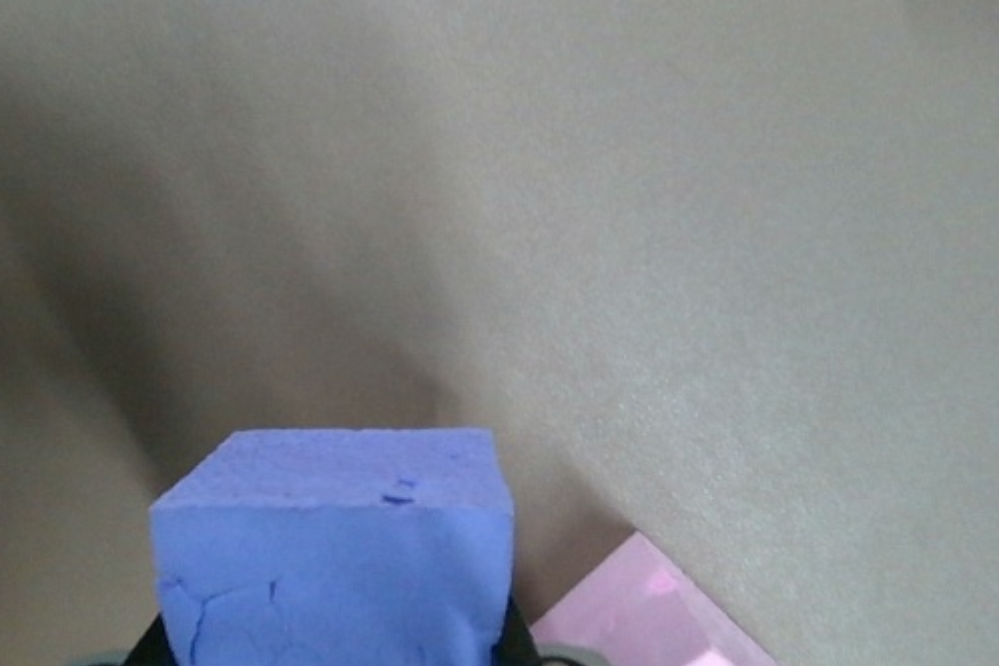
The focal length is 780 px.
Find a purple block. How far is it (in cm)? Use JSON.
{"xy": [338, 564], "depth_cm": 12.0}
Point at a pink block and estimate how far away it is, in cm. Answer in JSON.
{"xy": [636, 610], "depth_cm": 17.5}
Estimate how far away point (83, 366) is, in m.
0.209
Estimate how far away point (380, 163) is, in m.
0.198
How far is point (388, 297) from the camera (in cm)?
20.2
